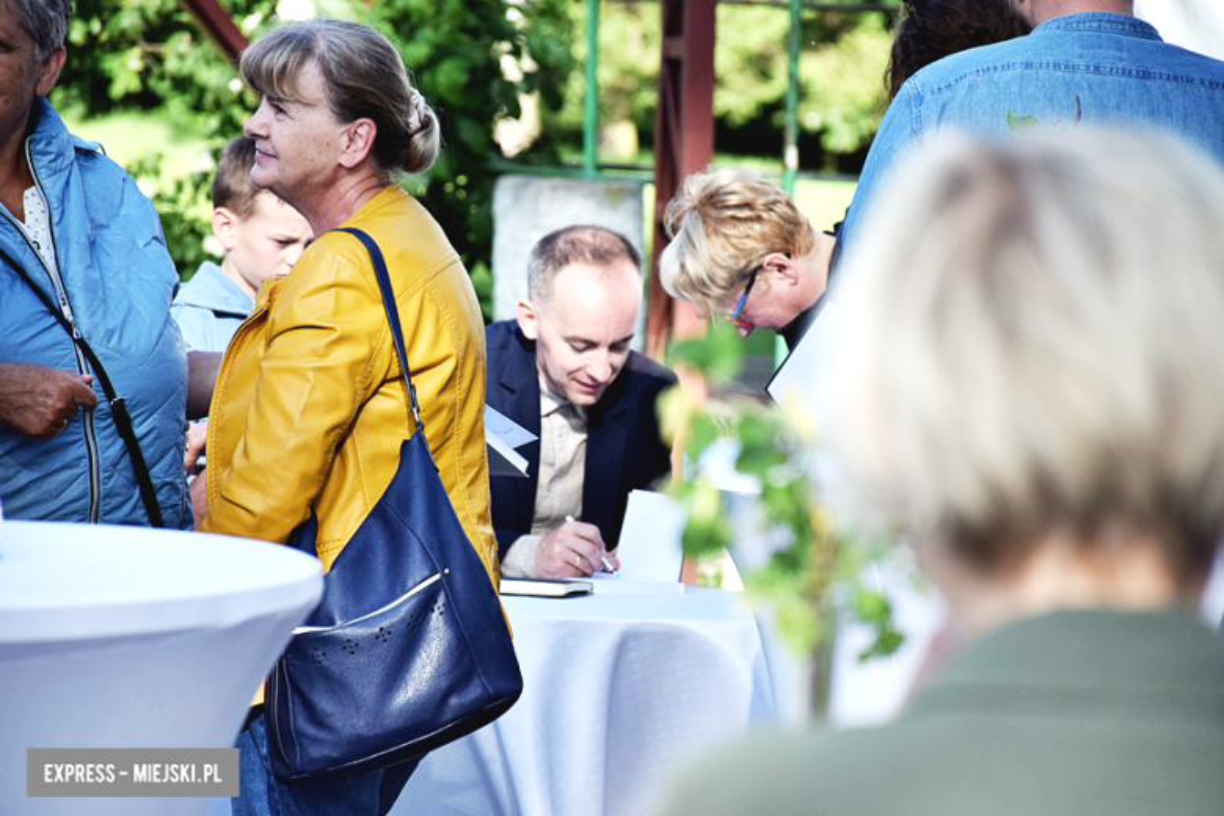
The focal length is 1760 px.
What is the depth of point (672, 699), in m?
2.46
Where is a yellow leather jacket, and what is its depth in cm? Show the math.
Position in the image: (352, 386)
Opposite edges: (267, 540), (437, 226)
Span in the image = sqrt((437 - 267)**2 + (540 - 226)**2) = 357 px
Physical span ~ 38.0 cm
Depth = focal length * physical span / span in the image = 1760 * 38.0 / 357 = 187.3 cm
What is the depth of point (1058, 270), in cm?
107.3
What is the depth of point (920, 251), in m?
1.10
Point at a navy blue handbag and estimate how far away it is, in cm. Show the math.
Position in the image: (391, 630)
Opposite edges: (367, 771), (372, 239)
Span in the image = sqrt((372 - 367)**2 + (771 - 239)**2) = 532 px
Physical span ~ 55.3 cm
Depth = focal length * physical span / span in the image = 1760 * 55.3 / 532 = 182.9 cm
